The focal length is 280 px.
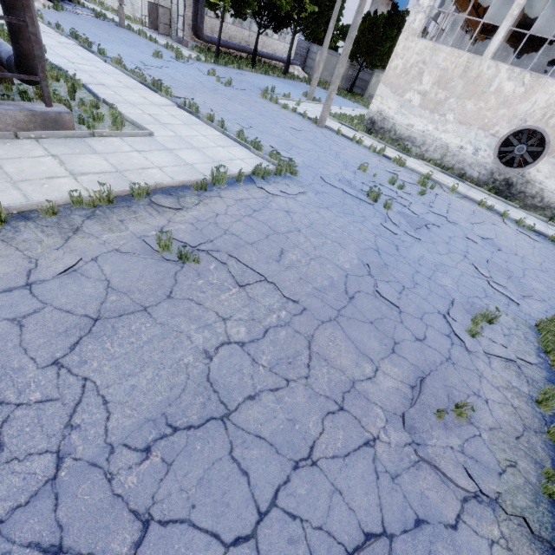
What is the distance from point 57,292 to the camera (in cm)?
388

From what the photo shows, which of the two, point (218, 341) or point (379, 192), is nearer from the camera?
point (218, 341)

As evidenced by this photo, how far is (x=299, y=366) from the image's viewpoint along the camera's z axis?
4.07 metres

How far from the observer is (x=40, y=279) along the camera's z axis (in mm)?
3949

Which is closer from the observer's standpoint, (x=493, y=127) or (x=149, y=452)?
(x=149, y=452)

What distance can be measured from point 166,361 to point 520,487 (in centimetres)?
491

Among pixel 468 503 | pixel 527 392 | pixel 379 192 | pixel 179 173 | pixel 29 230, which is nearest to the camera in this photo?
pixel 468 503

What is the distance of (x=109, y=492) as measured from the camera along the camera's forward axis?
8.32ft

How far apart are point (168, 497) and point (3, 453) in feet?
5.08

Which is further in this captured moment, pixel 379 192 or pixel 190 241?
pixel 379 192

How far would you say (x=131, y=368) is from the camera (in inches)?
133

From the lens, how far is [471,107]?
15422mm

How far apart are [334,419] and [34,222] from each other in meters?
5.73

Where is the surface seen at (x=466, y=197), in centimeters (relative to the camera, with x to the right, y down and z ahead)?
(949, -404, 1396)

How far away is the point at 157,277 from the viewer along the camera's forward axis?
4566 millimetres

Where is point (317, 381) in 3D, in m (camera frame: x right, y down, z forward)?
(0.58, 1.49, 3.96)

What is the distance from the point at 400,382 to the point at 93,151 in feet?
28.4

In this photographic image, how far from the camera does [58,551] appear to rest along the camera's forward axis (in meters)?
2.21

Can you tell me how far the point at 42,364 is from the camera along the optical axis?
10.4ft

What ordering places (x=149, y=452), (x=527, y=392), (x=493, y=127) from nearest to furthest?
(x=149, y=452) → (x=527, y=392) → (x=493, y=127)

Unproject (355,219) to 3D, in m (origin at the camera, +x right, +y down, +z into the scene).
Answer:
(2.37, -1.74, 8.39)

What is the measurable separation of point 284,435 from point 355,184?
9.76 metres

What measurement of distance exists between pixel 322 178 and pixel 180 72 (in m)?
14.3
